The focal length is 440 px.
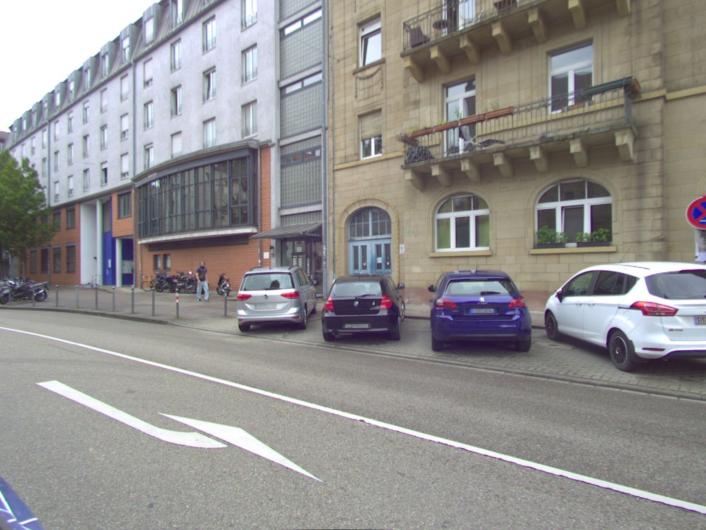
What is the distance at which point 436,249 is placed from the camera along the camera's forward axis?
1510 centimetres

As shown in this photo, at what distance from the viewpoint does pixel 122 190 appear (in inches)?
1228

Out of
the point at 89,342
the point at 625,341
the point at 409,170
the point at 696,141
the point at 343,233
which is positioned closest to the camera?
the point at 625,341

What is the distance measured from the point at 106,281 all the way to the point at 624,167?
116 feet

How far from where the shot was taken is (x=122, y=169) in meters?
31.6

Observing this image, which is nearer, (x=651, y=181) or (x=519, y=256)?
(x=651, y=181)

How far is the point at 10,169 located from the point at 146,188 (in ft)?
52.3

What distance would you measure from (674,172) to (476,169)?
4.88 meters

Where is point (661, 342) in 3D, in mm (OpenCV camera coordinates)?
(4164, 1014, 6057)

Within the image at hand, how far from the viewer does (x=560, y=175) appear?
1246 cm

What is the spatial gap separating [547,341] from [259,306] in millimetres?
6514

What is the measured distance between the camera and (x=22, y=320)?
15.2 m

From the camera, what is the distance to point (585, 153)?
11.6 meters

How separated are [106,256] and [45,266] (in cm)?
1335

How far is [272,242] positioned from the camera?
2082cm

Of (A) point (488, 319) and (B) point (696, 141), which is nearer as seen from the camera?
(A) point (488, 319)

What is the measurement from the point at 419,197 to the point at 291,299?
6.63 metres

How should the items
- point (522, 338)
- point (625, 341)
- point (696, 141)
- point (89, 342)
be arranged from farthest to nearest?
point (696, 141)
point (89, 342)
point (522, 338)
point (625, 341)

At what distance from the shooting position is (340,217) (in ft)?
59.3

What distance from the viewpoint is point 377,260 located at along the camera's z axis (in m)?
17.4

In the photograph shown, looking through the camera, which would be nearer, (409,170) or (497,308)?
(497,308)

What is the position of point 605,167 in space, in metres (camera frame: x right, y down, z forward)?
(6.63, -2.48, 11.73)

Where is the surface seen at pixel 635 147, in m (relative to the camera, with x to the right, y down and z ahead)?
(7.16, -2.89, 11.35)
